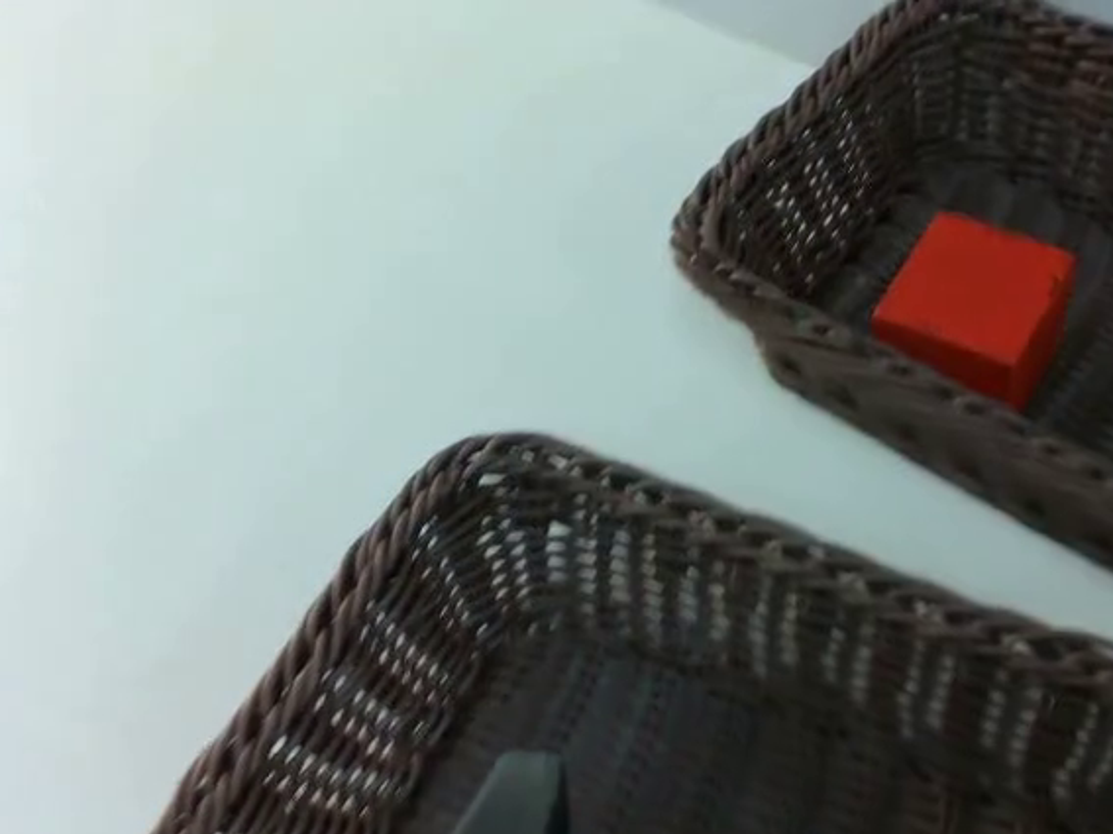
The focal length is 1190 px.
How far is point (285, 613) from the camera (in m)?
0.412
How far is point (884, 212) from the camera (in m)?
0.479
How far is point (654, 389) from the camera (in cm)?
45.8
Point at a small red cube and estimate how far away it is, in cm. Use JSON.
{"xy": [976, 303], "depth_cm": 38.8}
